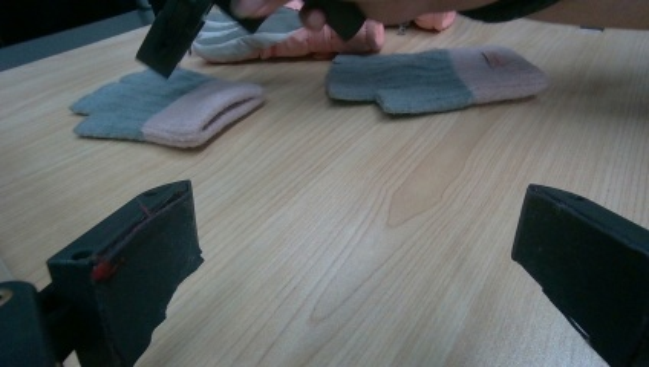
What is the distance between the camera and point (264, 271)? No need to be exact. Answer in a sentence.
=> Looking through the camera, point (264, 271) is about 0.15 m away.
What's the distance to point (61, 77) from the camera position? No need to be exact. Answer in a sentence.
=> The camera is separated from point (61, 77) by 0.35 m.
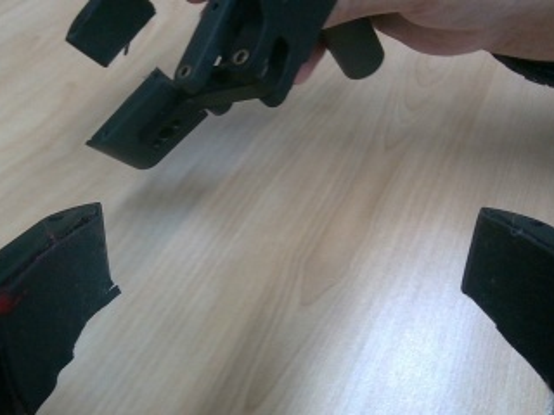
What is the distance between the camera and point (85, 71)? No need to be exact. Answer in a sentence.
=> Looking through the camera, point (85, 71) is about 0.28 m away.
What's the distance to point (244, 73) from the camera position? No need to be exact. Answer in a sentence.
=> The camera is separated from point (244, 73) by 0.11 m.
